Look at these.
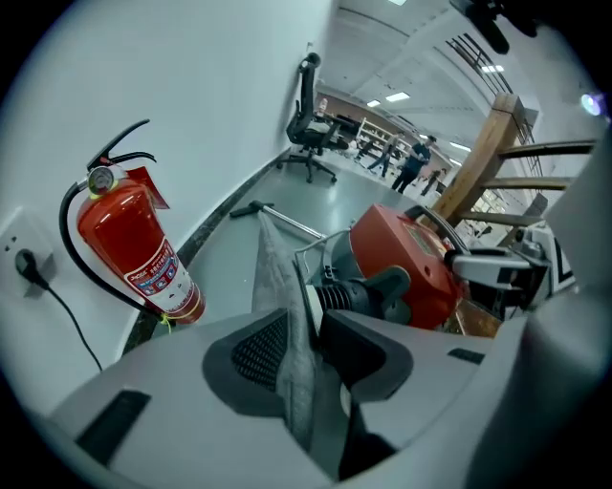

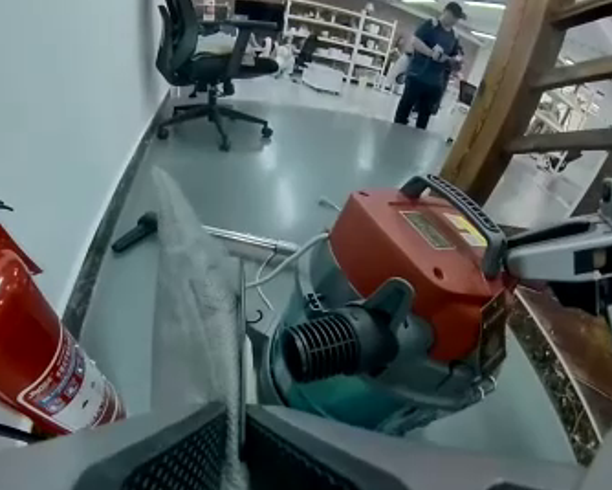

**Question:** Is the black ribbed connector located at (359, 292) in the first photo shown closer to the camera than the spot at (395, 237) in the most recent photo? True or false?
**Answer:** true

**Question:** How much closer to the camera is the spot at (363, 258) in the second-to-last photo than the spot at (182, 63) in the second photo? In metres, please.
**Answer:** 0.904

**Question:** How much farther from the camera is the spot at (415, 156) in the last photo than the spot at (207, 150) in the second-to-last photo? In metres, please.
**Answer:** 1.730

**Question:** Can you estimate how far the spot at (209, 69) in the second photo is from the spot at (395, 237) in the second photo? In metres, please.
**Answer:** 1.330

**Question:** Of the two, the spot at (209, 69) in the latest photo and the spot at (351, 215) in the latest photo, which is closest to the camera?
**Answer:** spot at (351, 215) in the latest photo

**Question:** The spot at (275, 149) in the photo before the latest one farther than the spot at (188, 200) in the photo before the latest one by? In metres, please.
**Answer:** 0.880

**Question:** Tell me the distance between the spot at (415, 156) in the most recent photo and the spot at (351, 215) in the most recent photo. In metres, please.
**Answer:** 2.083

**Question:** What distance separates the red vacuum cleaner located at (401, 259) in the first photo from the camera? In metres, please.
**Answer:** 0.138

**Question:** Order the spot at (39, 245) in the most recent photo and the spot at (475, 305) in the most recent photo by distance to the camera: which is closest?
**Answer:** spot at (475, 305) in the most recent photo

